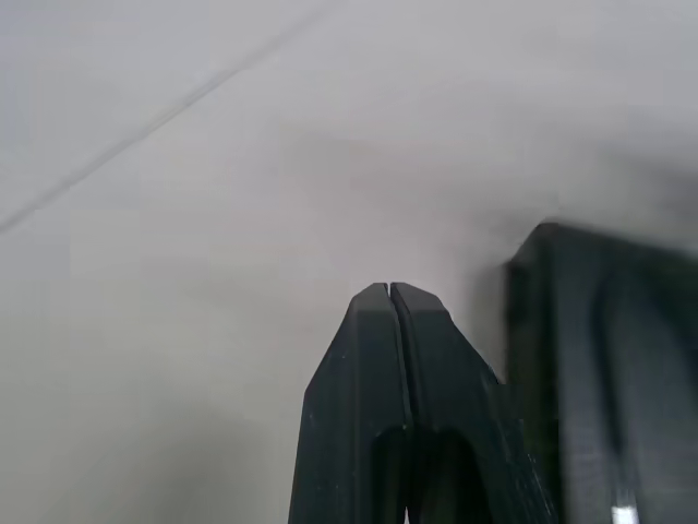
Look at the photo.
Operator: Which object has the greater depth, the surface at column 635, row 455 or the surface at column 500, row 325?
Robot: surface at column 500, row 325
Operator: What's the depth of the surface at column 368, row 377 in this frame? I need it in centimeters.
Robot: 6.2
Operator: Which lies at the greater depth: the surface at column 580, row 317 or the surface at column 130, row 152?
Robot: surface at column 130, row 152
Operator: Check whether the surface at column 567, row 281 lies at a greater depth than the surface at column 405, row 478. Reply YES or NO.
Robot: YES
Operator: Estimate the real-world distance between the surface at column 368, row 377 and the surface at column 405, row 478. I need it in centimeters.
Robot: 1.5
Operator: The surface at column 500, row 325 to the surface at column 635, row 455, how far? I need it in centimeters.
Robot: 6.3
